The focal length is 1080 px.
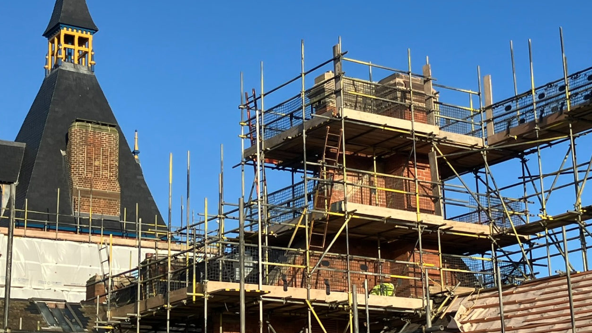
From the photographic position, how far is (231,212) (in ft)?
101

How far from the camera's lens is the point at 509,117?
1427 inches

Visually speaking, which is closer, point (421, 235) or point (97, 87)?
point (421, 235)

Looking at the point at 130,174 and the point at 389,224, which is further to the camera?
the point at 130,174

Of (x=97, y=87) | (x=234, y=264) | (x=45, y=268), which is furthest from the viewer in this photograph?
(x=97, y=87)

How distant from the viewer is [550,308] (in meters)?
29.9

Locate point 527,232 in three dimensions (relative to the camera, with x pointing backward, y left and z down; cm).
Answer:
(-3490, -751, 213)

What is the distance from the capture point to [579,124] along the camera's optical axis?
33904 millimetres

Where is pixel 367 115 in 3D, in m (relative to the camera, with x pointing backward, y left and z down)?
(-32.74, -2.17, -1.56)

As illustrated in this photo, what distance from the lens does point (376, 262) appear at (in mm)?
34095

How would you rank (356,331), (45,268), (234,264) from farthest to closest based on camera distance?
(45,268) > (234,264) > (356,331)

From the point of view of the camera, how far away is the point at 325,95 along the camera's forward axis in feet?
109

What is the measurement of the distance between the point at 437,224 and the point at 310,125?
4934 mm

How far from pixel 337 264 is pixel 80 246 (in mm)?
21355

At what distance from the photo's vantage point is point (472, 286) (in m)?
34.5

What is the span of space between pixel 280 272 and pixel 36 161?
26372 mm

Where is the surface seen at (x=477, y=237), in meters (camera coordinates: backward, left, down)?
(-35.26, -5.95, 2.34)

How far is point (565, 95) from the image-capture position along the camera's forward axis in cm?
3353

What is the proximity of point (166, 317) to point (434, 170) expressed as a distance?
10158 mm

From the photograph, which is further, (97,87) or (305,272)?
(97,87)

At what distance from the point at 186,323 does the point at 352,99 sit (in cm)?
869

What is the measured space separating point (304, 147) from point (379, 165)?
516 cm

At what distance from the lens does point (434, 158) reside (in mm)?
35286
